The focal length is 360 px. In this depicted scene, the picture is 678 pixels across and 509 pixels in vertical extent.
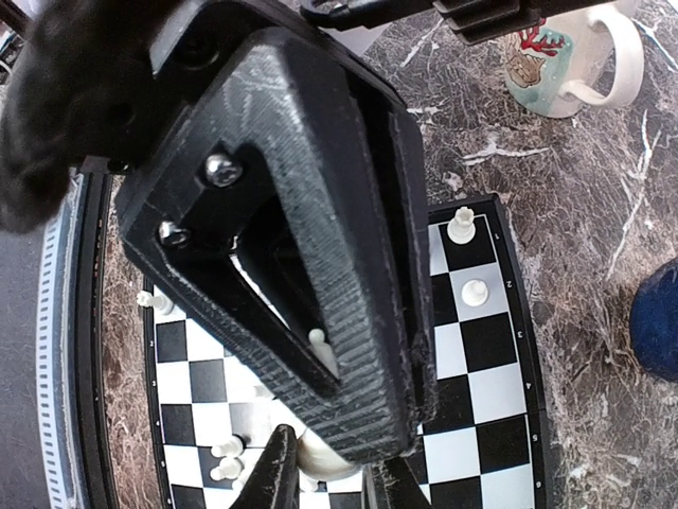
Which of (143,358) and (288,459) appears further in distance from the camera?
(143,358)

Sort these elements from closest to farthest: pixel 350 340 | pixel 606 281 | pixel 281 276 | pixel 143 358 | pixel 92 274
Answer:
pixel 350 340, pixel 281 276, pixel 606 281, pixel 143 358, pixel 92 274

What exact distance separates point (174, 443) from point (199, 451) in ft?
0.078

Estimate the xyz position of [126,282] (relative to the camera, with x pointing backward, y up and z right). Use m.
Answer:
(-0.302, -0.025, -0.189)

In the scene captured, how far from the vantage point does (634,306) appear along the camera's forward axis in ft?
0.600

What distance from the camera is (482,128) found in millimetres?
254

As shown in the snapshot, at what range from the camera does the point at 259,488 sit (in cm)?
6.3

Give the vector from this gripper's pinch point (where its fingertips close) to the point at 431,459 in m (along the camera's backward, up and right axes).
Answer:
(-0.094, -0.069, 0.061)

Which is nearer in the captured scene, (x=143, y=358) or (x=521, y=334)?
(x=521, y=334)

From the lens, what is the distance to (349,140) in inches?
2.47

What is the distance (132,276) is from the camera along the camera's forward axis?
0.992 ft

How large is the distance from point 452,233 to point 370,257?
16.9cm

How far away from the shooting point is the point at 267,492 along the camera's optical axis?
6.1cm

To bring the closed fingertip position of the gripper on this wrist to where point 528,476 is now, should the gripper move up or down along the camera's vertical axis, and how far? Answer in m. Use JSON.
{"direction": "down", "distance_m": 0.081}

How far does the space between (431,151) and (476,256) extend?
0.092m

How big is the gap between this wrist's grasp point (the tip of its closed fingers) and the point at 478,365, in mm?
136

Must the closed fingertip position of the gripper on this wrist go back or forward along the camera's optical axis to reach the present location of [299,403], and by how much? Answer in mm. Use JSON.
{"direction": "back", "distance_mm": 21}

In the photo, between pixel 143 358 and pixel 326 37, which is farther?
pixel 143 358

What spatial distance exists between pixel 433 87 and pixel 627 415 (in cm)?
29.2

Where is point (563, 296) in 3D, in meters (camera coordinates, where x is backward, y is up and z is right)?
(-0.207, -0.027, 0.156)

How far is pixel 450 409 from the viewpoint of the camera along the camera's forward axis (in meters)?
0.193

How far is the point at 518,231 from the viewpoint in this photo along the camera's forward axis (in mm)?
227

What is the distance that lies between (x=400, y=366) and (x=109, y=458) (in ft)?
1.101

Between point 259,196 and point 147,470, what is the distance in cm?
29.6

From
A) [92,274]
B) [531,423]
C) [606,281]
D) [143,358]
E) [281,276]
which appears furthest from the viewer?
[92,274]

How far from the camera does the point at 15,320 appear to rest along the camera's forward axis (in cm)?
34.0

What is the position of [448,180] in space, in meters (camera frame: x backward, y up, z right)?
(-0.250, 0.054, 0.086)
